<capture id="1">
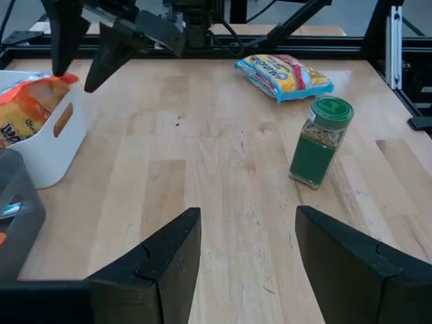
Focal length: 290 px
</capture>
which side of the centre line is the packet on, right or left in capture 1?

left

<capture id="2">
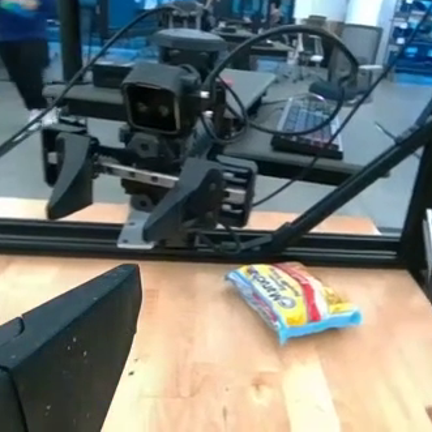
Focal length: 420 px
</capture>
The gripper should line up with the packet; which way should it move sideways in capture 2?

right

